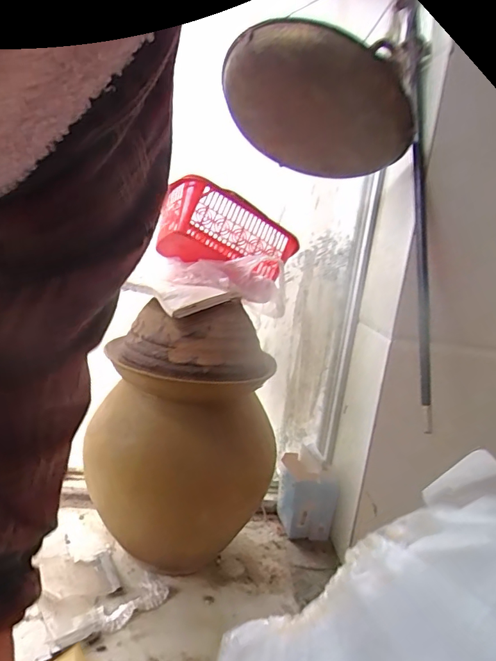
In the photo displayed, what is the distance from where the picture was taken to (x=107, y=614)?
64.4 cm

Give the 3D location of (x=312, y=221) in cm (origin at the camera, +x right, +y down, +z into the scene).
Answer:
(11.8, -19.9, 84.8)

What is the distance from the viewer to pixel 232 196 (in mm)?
663

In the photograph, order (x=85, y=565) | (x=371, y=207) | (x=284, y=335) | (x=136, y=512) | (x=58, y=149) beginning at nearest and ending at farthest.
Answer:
(x=58, y=149)
(x=136, y=512)
(x=85, y=565)
(x=371, y=207)
(x=284, y=335)

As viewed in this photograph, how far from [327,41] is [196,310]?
36.2 centimetres

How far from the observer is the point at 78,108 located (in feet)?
0.503

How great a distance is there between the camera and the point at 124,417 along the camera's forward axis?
2.158 feet

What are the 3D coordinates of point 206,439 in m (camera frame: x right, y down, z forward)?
(-0.058, 0.152, 0.648)

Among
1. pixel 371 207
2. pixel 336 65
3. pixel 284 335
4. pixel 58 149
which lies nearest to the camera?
pixel 58 149

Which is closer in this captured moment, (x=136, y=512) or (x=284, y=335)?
(x=136, y=512)

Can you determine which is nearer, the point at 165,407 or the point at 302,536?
the point at 165,407

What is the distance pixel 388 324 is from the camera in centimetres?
71.3

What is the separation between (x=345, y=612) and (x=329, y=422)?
868 mm

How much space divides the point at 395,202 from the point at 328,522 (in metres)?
0.577

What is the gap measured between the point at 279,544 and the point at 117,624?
0.319 m

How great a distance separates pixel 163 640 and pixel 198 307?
0.445 meters

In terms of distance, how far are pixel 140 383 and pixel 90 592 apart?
317 mm

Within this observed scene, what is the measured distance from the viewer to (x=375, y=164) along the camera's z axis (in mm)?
668

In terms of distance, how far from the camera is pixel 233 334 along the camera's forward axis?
0.673 meters

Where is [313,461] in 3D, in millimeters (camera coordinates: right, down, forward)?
(122, 243, 860)

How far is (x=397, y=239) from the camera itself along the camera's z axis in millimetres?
706

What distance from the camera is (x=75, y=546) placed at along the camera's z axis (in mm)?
779

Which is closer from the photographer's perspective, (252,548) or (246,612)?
(246,612)
